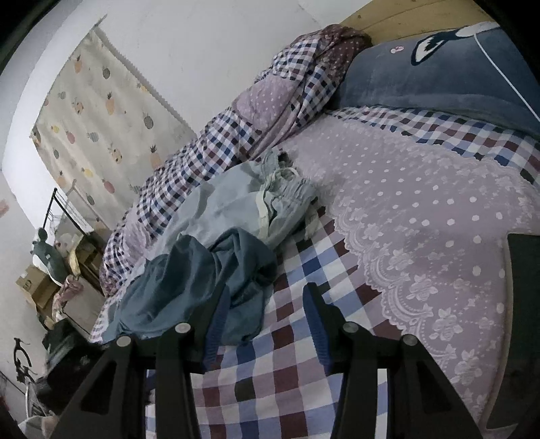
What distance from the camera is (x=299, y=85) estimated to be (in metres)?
0.63

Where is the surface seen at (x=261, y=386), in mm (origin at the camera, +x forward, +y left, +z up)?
(163, 5, -149)

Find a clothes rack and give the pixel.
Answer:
[69, 211]

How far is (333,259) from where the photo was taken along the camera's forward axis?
0.828 feet

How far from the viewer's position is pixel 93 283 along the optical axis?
1185 mm

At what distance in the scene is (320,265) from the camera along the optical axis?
0.849ft

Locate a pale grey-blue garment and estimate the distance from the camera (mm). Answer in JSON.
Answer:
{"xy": [243, 199], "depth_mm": 434}

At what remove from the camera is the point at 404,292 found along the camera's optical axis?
147 millimetres

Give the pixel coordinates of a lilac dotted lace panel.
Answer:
(422, 209)

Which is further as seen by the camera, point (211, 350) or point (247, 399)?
point (247, 399)

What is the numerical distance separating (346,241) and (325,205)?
3.88 inches

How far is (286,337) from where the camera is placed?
19.5cm

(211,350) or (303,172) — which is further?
(303,172)

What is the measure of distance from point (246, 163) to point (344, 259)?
502mm

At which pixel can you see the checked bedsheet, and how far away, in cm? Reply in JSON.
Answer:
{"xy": [290, 365], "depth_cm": 16.6}

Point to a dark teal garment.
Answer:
[196, 287]

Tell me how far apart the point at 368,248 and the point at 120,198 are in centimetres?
165.3

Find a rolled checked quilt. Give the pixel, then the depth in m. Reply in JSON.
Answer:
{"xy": [257, 111], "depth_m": 0.688}

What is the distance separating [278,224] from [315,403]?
25.0 cm

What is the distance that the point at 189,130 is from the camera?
110.5 centimetres

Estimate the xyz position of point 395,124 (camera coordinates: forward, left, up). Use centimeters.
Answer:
(36.9, -30.4, 25.8)

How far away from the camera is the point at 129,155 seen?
1.14 meters

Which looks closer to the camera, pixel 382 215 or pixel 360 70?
pixel 382 215
